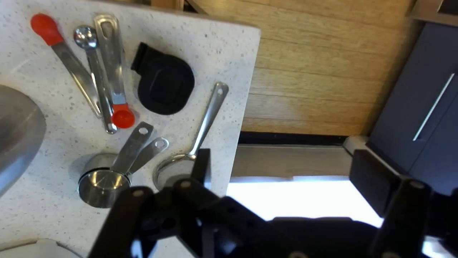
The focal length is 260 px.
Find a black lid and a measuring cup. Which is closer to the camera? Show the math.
Black lid: pixel (166, 84), depth ~ 27.3 cm
Measuring cup: pixel (103, 188), depth ~ 30.2 cm
Comparison: 27.3 < 30.2
Closer: black lid
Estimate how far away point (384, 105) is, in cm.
157.9
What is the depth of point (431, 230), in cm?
11.5
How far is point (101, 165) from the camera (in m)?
0.296
